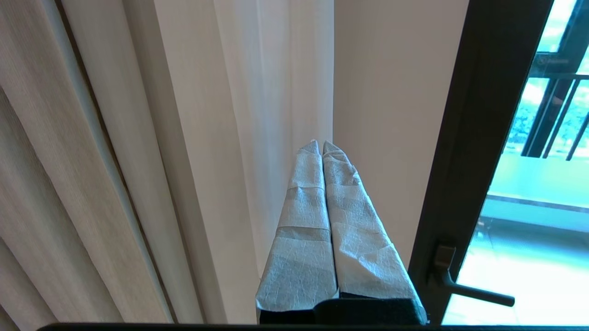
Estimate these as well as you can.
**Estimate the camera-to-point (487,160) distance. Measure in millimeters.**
In this image, the depth of point (487,160) is roughly 473 mm.

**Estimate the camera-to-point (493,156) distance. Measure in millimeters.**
In this image, the depth of point (493,156) is roughly 469 mm.

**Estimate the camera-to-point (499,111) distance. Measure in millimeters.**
In this image, the depth of point (499,111) is roughly 436 mm.

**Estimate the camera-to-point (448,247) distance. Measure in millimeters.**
In this image, the depth of point (448,247) is roughly 561 mm.

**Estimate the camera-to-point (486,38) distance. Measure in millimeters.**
In this image, the depth of point (486,38) is roughly 411 mm.

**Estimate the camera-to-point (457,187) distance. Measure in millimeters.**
In this image, the depth of point (457,187) is roughly 505 mm.

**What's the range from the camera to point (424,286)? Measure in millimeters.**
The range from the camera to point (424,286) is 601 mm.

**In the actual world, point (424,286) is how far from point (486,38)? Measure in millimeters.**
A string stretched from point (424,286) to point (486,38) would measure 450 mm.

